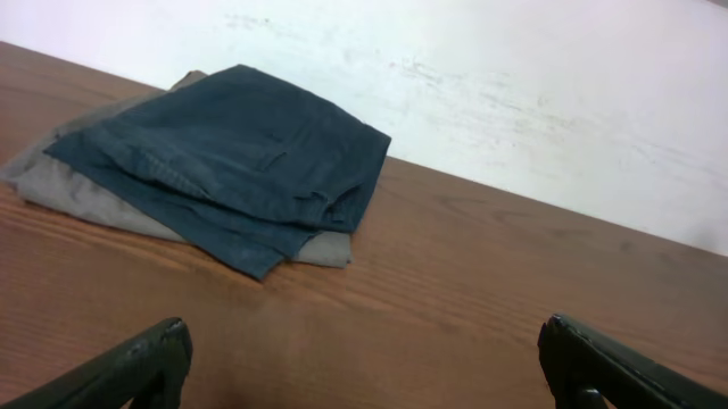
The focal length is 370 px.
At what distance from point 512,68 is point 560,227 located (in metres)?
0.264

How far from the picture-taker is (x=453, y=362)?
0.307 metres

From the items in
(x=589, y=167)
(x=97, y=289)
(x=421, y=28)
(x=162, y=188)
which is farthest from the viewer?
(x=589, y=167)

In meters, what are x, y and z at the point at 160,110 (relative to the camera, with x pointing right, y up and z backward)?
(-0.229, 0.105, -0.408)

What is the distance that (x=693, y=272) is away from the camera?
2.032 ft

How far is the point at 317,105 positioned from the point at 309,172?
127 millimetres

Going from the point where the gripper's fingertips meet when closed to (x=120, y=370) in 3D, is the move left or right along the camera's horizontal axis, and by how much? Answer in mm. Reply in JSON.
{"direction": "left", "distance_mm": 47}

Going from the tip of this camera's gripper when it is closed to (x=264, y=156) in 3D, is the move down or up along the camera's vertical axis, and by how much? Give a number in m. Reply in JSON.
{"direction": "up", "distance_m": 0.089}

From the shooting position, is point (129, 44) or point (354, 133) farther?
point (129, 44)

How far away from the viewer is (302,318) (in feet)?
0.973

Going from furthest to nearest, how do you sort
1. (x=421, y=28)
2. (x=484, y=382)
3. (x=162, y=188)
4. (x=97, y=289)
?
(x=421, y=28) → (x=162, y=188) → (x=484, y=382) → (x=97, y=289)

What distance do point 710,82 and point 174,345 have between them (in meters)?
0.758

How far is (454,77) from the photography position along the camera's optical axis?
551 mm

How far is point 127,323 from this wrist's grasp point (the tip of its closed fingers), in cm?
22.8

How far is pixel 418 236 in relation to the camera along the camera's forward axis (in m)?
0.448

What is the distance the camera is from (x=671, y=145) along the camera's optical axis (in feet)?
1.973

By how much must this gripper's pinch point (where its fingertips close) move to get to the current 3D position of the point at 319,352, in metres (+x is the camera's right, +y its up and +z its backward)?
(-0.035, -0.077, -0.181)

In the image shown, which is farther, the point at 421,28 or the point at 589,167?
the point at 589,167

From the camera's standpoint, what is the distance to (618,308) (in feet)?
1.490

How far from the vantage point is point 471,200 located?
0.577m

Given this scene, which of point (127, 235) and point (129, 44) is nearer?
point (127, 235)

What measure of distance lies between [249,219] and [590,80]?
53.1 cm

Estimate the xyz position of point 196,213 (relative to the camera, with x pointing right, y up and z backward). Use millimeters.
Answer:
(-150, -7, -323)

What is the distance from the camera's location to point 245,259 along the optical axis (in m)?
0.311

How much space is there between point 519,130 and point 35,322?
612 millimetres

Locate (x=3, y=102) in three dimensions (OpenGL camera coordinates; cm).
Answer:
(-41.0, 11.6, -41.4)

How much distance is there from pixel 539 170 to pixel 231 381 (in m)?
0.573
